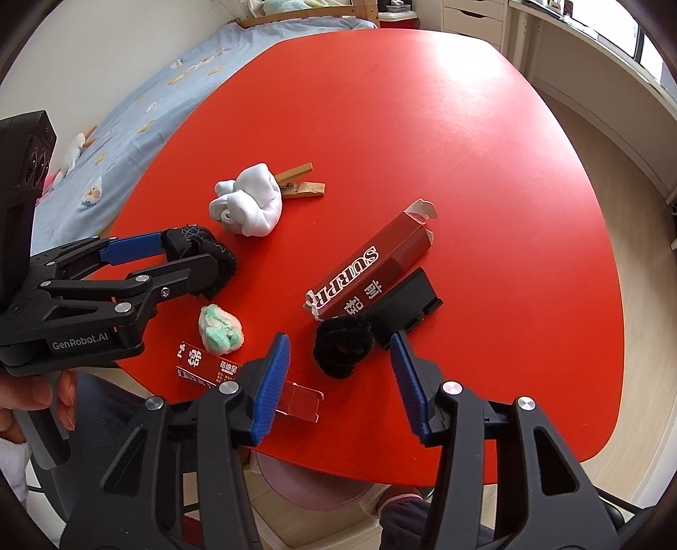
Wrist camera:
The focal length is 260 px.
The black fuzzy ball measures 27 millimeters across.
Of the wooden clothespin and the white socks, the shallower in depth is the white socks.
In this photo, of the pink bin and the green wad, the more distant one is the pink bin.
The black fuzzy ball and the long red box differ in depth, and the closer of them is the black fuzzy ball.
Along the camera's viewing axis, the red packet is 129 millimeters out.
